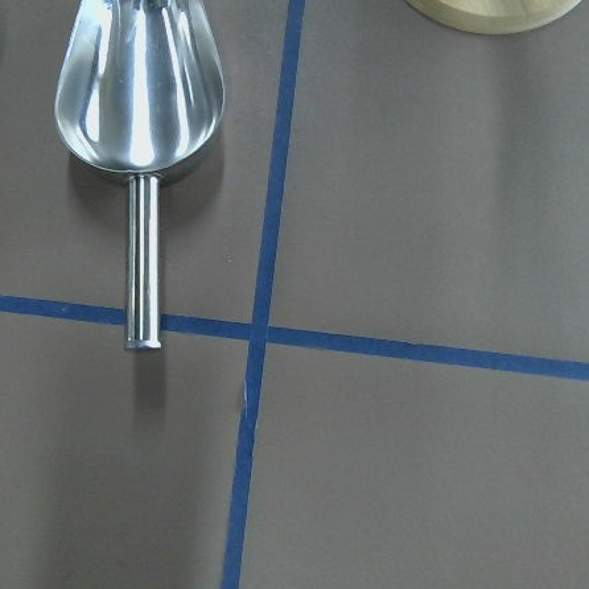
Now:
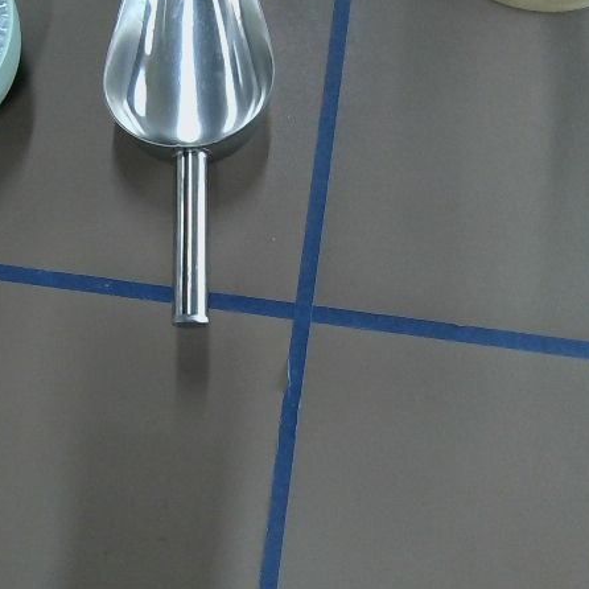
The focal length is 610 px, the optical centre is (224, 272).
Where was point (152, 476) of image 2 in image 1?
[110, 499]
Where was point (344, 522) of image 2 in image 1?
[301, 541]
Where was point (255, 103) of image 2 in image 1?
[207, 127]
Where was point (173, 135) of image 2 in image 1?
[127, 159]
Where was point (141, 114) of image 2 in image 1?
[95, 139]
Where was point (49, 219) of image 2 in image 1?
[5, 244]
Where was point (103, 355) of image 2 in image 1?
[60, 380]
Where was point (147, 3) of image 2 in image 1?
[100, 27]
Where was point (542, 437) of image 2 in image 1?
[493, 452]
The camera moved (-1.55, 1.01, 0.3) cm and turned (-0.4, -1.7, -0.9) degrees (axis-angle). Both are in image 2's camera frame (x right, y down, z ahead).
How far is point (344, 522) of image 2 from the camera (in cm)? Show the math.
Match in image 1: (301, 541)
Lens distortion: small
Without the rotation = (301, 541) rotated by (0.4, 1.7, 0.9) degrees = (315, 538)
Disparity in x = 315 - 344 = -29 px
Pixels from centre = 315 - 224 = 91 px
Depth = (focal length × move right - pixels from centre × move ahead) / disparity = (610 × (-1.55) - 91 × 0.3) / (-29) = (-945.5 - 27.3) / (-29) = -972.8 / (-29) = 33.5 cm
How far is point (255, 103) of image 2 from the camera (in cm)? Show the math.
Match in image 1: (207, 127)
Lens distortion: small
Without the rotation = (207, 127) rotated by (0.4, 1.7, 0.9) degrees = (227, 122)
Disparity in x = 227 - 255 = -28 px
Pixels from centre = 227 - 224 = 3 px
Depth = (focal length × move right - pixels from centre × move ahead) / disparity = (610 × (-1.55) - 3 × 0.3) / (-28) = (-945.5 - 0.9) / (-28) = -946.4 / (-28) = 33.8 cm
